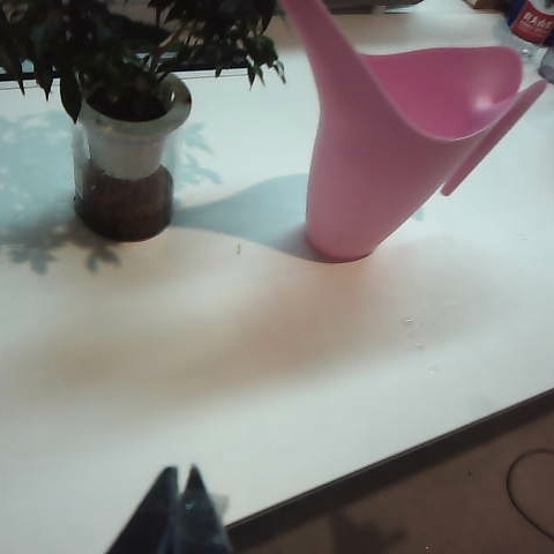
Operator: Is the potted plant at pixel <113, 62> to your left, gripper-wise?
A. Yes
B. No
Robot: A.
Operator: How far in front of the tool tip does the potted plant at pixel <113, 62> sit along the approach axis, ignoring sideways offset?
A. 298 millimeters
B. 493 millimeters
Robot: A.
